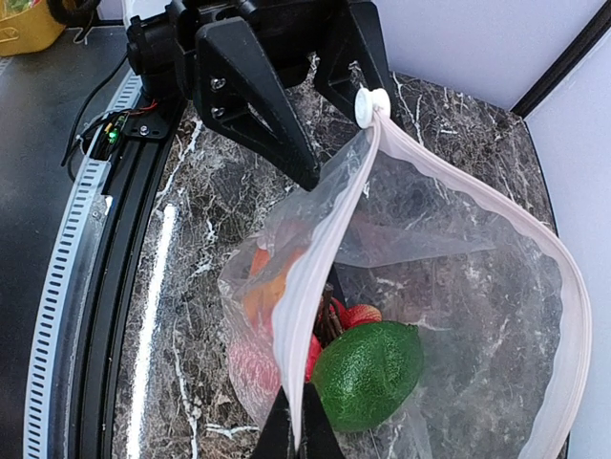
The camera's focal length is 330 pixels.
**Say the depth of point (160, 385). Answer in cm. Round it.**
32cm

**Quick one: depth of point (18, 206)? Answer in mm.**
356mm

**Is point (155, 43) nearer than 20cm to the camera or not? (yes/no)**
no

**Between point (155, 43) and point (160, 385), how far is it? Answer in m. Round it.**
0.41m

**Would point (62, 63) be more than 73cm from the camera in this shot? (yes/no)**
no

